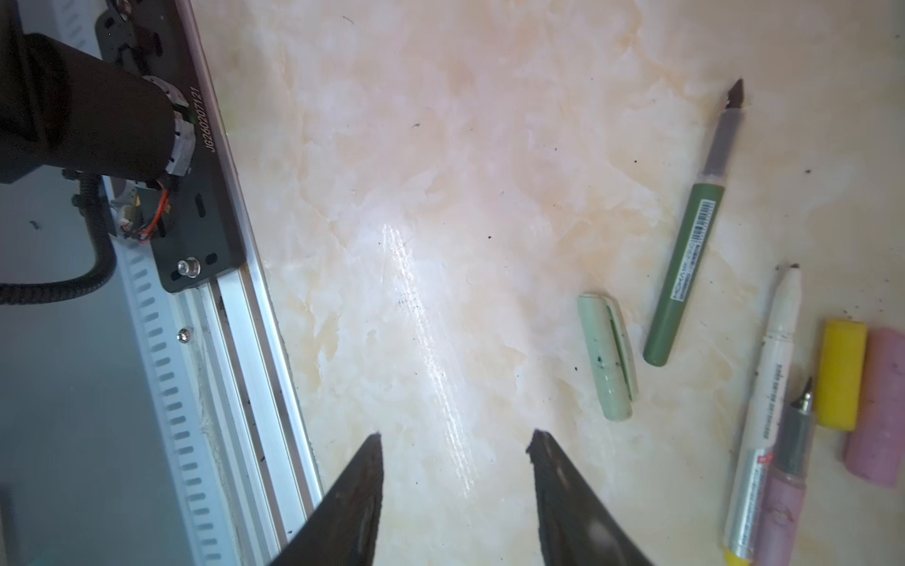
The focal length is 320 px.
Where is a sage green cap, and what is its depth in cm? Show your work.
Position in the image: (607, 355)
Opposite edges: (589, 360), (631, 350)
Span in pixels = √((631 - 589)² + (360 - 350)²) = 43 px
Physical span ≈ 2.1 cm
Depth = focal length × physical span / span in pixels = 320 × 2.1 / 43 = 15.6 cm
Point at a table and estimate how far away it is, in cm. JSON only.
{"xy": [441, 146], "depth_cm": 17.9}
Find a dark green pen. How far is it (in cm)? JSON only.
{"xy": [680, 274], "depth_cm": 14.2}
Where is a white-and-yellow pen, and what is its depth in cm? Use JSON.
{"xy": [764, 416], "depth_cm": 13.7}
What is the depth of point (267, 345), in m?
0.22
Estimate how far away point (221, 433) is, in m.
0.23
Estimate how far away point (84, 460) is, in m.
0.26
